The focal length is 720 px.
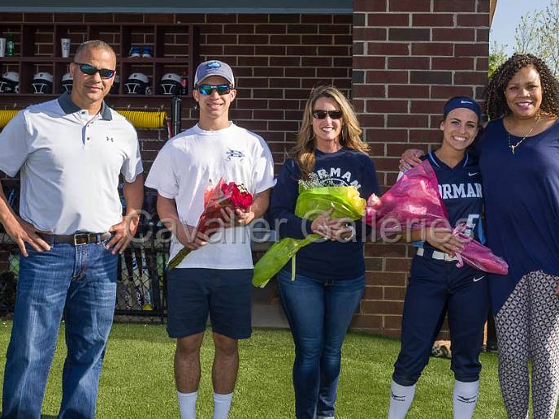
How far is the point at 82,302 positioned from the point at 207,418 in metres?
1.15

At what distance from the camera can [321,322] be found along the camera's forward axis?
3.47 m

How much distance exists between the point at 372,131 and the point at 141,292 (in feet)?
8.82

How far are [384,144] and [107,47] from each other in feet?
9.83

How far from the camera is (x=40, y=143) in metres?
3.26

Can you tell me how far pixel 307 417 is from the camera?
3.54 metres

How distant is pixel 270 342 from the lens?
5.91 meters

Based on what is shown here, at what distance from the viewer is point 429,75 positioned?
229 inches

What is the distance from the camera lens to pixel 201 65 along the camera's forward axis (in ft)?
11.6

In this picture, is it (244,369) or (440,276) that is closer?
(440,276)

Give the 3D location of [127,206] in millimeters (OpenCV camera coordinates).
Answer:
(-759, -14, 3647)

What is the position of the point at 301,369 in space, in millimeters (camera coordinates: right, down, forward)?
(105, 776, 3493)

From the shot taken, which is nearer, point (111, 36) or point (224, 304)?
point (224, 304)

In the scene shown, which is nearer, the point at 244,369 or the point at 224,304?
the point at 224,304

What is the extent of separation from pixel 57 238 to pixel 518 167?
2.10 metres

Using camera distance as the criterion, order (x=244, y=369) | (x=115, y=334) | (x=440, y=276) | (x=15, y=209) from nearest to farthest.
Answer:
(x=440, y=276), (x=244, y=369), (x=115, y=334), (x=15, y=209)

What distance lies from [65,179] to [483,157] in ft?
6.28

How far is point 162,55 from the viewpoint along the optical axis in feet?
27.5

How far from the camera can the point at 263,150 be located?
141 inches

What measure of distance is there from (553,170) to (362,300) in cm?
300

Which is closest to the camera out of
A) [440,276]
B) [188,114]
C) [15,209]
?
[440,276]

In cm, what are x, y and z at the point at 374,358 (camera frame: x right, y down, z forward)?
(72, 112, 539)

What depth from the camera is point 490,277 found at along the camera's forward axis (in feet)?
11.0
